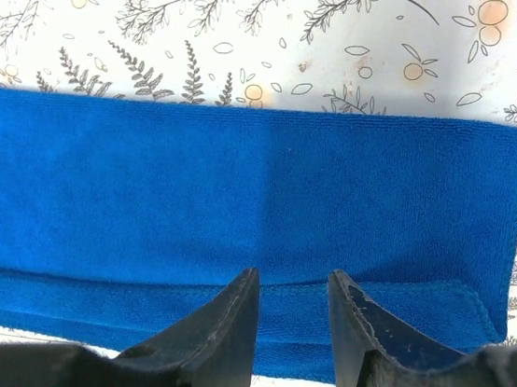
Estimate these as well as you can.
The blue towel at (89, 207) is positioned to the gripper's left.
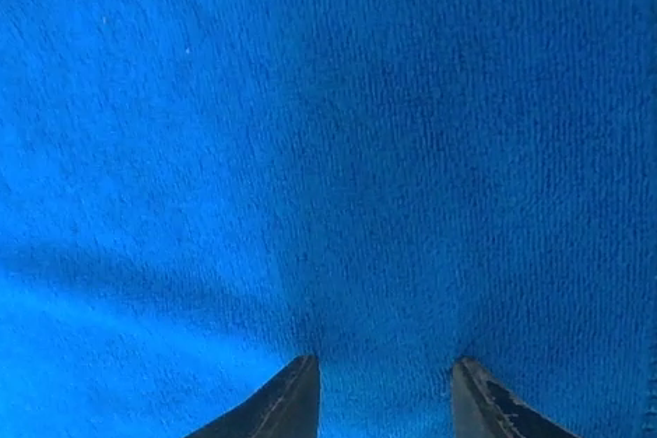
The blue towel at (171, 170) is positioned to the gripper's left.
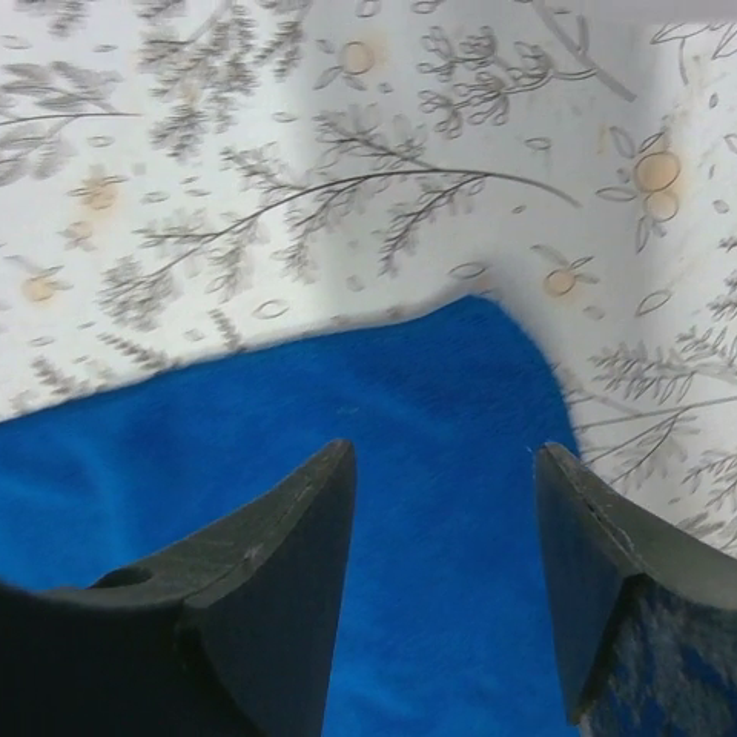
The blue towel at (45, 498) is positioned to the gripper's left.
